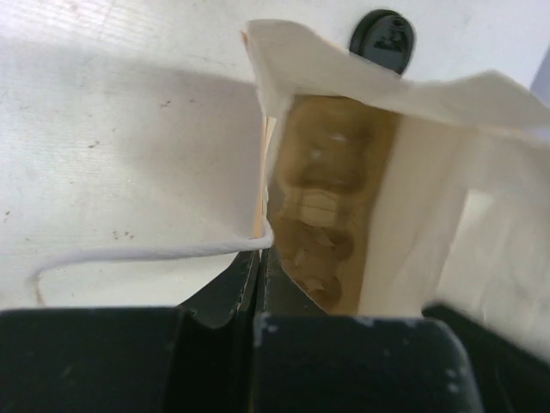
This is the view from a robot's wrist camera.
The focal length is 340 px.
please estimate depth for pixel [217, 357]
[cm] Format: JSON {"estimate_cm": 5.0}
Distance of pixel [238, 173] relative to pixel [217, 357] in cm? Format: JSON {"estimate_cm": 36.5}
camera to pixel [235, 395] distance pls
[cm] Format: JSON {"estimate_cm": 6.9}
What's nearer the camera in this picture, pixel [24, 64] or pixel [238, 173]? Format: JSON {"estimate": "pixel [24, 64]"}
What's the distance to pixel [37, 65] from the camera position in cm? Format: JSON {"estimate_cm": 27.8}
what is distance of pixel [412, 22] to the camera
[cm] Format: JSON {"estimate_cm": 43.1}
does the camera sit more than 100 centimetres from pixel [528, 38]
Format: JSON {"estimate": false}
What distance separates pixel [24, 64] from pixel [235, 395] in cm? Format: JSON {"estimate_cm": 32.4}
